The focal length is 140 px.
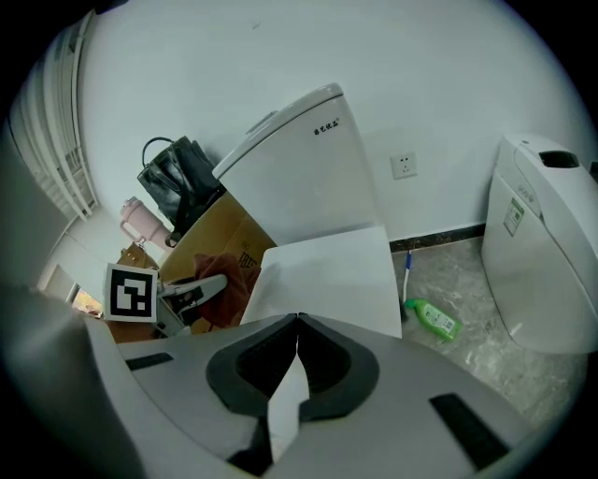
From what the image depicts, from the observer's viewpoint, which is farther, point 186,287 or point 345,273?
point 345,273

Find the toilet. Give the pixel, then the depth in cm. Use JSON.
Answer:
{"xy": [300, 178], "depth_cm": 28.5}

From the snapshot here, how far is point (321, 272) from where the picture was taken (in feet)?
0.988

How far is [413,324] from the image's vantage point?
413 millimetres

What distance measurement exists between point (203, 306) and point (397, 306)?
320 mm

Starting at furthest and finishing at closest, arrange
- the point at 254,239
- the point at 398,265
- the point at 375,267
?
the point at 398,265 → the point at 254,239 → the point at 375,267

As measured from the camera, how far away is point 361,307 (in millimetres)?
222

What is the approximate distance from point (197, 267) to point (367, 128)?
55.1 centimetres

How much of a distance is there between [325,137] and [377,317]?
319 mm

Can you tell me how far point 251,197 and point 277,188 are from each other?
0.283 ft

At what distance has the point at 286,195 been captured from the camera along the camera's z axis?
0.327 metres

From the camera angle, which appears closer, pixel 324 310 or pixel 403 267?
pixel 324 310

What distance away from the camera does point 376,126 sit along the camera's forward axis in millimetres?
314

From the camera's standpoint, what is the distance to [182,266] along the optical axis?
313 millimetres

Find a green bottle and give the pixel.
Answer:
[432,317]

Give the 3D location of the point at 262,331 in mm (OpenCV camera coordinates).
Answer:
(-23, 55, 77)

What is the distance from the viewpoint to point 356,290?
0.795 ft

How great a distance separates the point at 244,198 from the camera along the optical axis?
0.368 metres

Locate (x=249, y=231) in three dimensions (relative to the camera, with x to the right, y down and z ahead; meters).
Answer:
(-0.199, -0.046, 0.533)
